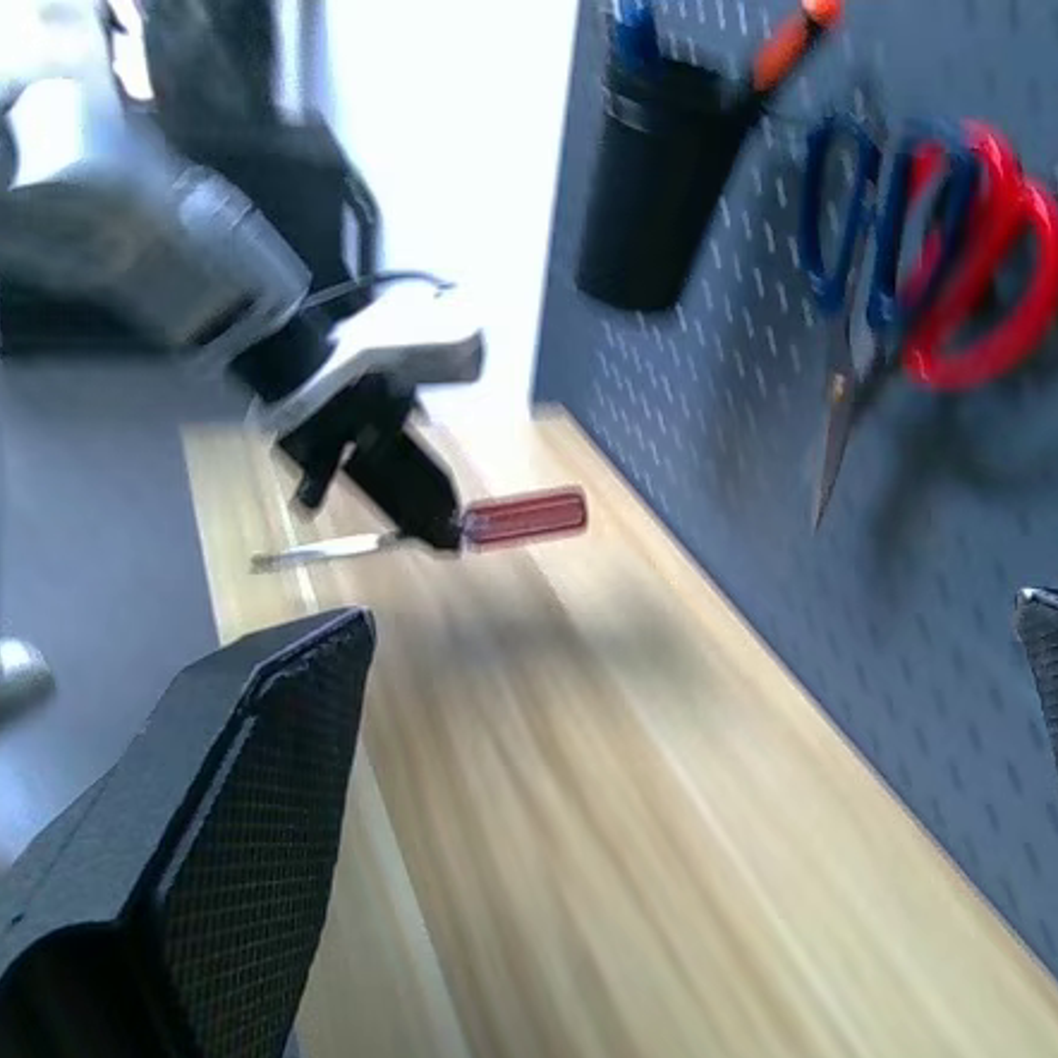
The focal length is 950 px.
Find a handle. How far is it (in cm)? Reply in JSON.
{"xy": [829, 276], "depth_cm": 41.0}
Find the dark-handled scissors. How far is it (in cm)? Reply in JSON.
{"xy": [984, 204], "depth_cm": 31.7}
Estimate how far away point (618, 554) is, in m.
0.61
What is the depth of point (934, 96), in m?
0.37
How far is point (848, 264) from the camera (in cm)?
37.8
